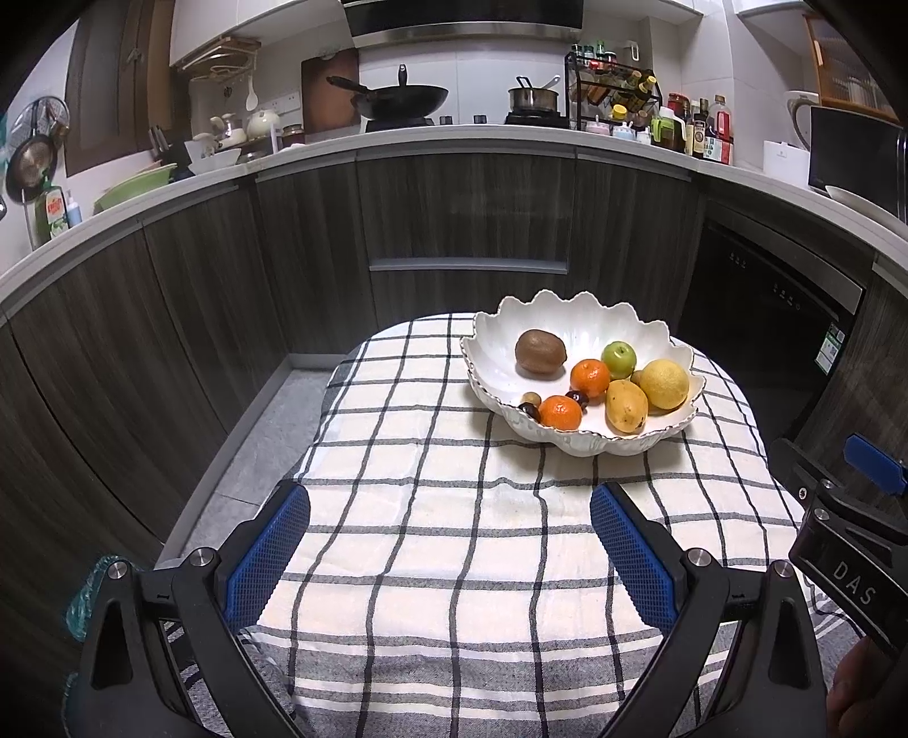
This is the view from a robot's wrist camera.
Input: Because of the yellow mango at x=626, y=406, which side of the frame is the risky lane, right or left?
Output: right
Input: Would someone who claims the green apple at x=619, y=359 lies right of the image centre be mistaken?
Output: no
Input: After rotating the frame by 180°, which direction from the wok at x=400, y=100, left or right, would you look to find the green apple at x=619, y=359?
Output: left
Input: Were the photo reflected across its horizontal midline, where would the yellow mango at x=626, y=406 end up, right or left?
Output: right
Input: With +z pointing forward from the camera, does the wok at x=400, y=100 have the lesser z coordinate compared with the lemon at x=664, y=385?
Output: no
